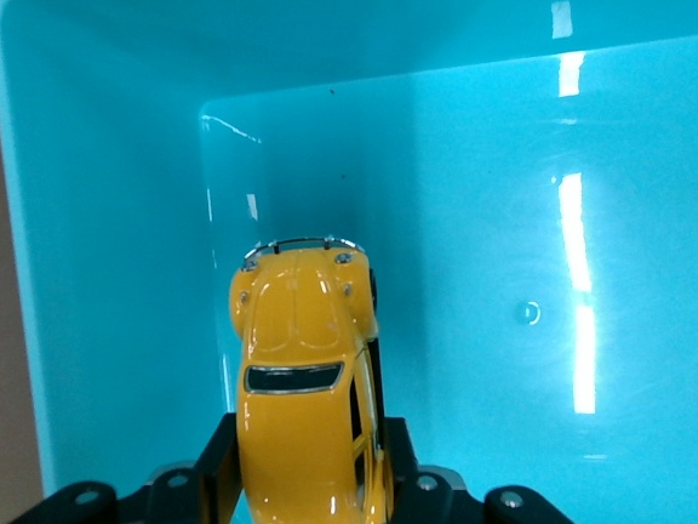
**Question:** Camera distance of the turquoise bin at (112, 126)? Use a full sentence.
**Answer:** The turquoise bin at (112, 126) appears at a camera distance of 176 mm.

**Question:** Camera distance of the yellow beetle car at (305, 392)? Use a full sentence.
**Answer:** The yellow beetle car at (305, 392) appears at a camera distance of 130 mm.

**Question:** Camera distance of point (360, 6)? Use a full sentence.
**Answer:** Point (360, 6) appears at a camera distance of 147 mm.

